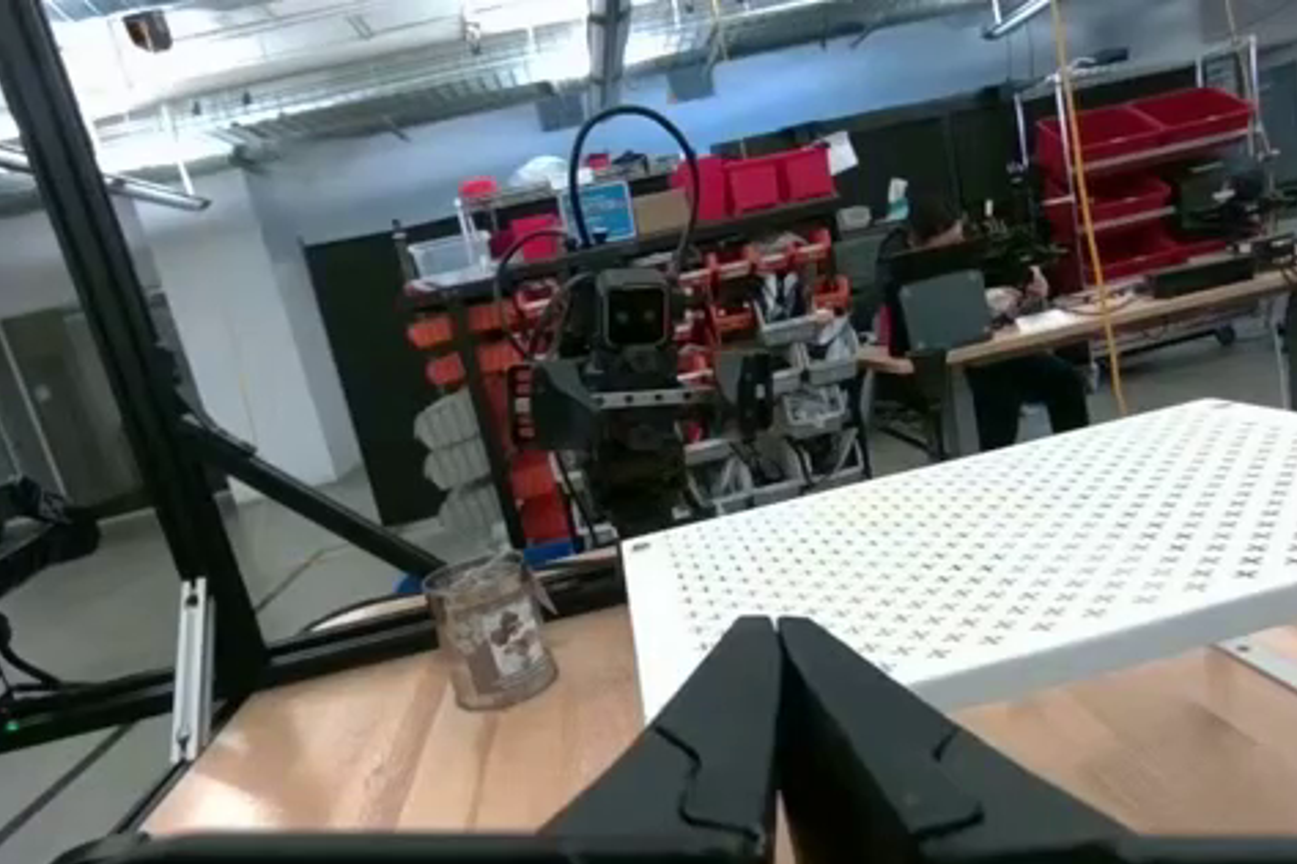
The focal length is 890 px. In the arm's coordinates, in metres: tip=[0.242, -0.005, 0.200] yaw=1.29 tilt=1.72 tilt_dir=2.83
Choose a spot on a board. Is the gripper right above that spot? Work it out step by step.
Board: at (952, 591)
Going straight down, the gripper lands: below the image
Offset right in the image ≈ 0.067 m
Offset up in the image ≈ 0.184 m
Image right, in the arm's axes = (cos(yaw), sin(yaw)) = (cos(1.29), sin(1.29)) = (0.277, 0.961)
Image up, in the arm's axes = (-sin(yaw), cos(yaw)) = (-0.961, 0.277)
Move = offset right * image right + offset up * image up = 0.067 * (0.277, 0.961) + 0.184 * (-0.961, 0.277) = (-0.158, 0.115) m
Target = tip + move = (0.242, -0.005) + (-0.158, 0.115) = (0.084, 0.110) m
Distance to move = sqrt((-0.158)^2 + 0.115^2) = 0.195 m
Lined up (within 0.02 m)? 0.195 >= 0.02, so no
